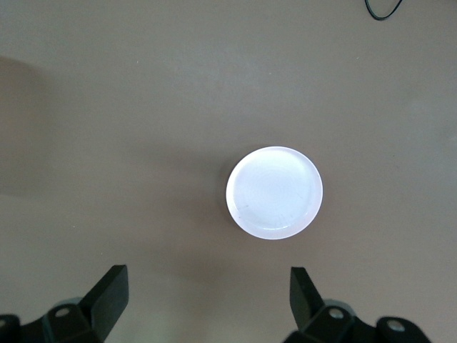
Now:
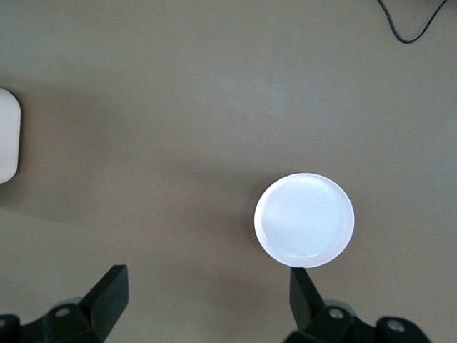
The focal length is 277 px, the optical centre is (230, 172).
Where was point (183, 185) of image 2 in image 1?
[154, 157]
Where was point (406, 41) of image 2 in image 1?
[379, 18]
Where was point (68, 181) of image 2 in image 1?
[26, 152]
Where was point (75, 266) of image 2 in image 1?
[36, 243]
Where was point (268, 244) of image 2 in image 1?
[240, 217]
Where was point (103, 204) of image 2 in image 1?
[67, 176]
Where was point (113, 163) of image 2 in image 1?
[77, 134]
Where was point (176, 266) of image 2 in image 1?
[145, 240]
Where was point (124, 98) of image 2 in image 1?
[88, 63]
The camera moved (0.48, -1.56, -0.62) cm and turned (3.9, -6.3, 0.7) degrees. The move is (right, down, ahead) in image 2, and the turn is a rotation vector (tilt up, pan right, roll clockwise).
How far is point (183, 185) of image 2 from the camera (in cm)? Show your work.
Same point in image 1: (154, 157)
Lens distortion: small
Without the rotation = (154, 157) rotated by (-3.9, 6.3, -0.7) degrees = (186, 177)
Shift in y = 177 - 185 = -8 px, too small to triangulate
Depth: about 55.2 cm
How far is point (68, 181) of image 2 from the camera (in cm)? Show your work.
Same point in image 1: (26, 152)
Lens distortion: small
Without the rotation = (26, 152) rotated by (-3.9, 6.3, -0.7) degrees = (70, 174)
Shift in y = 174 - 181 = -7 px, too small to triangulate
Depth: about 57.8 cm
